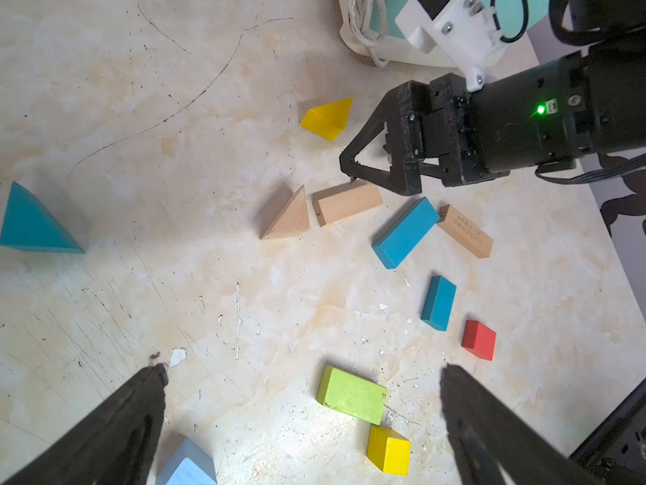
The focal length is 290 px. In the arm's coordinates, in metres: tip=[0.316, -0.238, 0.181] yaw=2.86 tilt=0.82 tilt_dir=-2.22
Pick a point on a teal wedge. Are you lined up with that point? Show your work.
Teal wedge: at (33, 224)
Spot straight below the gripper: (226, 337)
Error right in the picture: about -0.134 m
Error up in the picture: about 0.071 m
Picture right, in the arm's axes = (cos(yaw), sin(yaw)) = (cos(2.86), sin(2.86)) = (-0.961, 0.278)
Picture up, in the arm's axes = (-sin(yaw), cos(yaw)) = (-0.278, -0.961)
Move = error right * picture right + error up * picture up = -0.134 * (-0.961, 0.278) + 0.071 * (-0.278, -0.961) = (0.109, -0.105) m
Goal = tip + move = (0.316, -0.238) + (0.109, -0.105) = (0.425, -0.343) m
Distance to move = sqrt(0.109^2 + (-0.105)^2) = 0.151 m
Lined up (within 0.02 m)? 0.151 >= 0.02, so no
